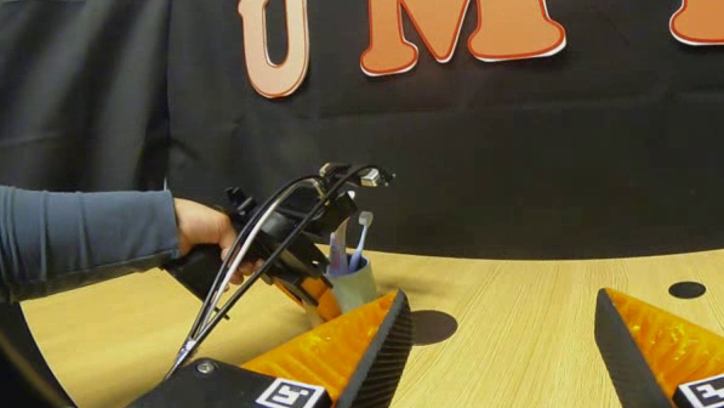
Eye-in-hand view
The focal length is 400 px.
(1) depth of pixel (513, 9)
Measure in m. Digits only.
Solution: 0.456
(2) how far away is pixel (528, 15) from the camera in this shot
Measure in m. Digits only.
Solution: 0.446
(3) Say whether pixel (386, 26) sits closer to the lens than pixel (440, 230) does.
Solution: yes
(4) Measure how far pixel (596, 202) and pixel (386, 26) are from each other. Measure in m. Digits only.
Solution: 0.479
